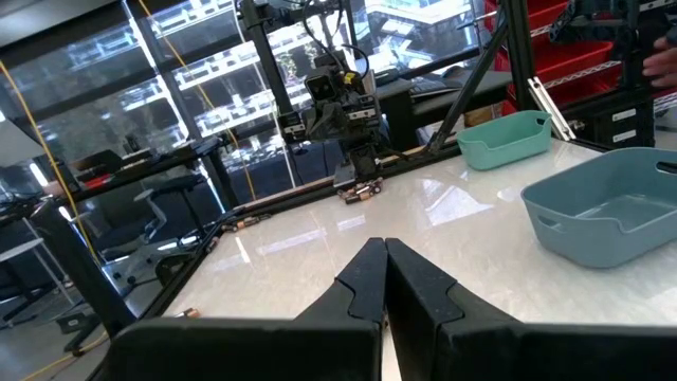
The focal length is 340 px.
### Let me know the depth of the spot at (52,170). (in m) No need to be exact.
~2.0 m

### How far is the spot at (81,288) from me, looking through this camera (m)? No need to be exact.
~2.0 m

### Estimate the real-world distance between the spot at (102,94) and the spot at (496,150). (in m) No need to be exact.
~3.5 m

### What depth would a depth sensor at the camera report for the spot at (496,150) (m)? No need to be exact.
~0.6 m

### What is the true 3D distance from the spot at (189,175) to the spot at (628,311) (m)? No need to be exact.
~3.4 m

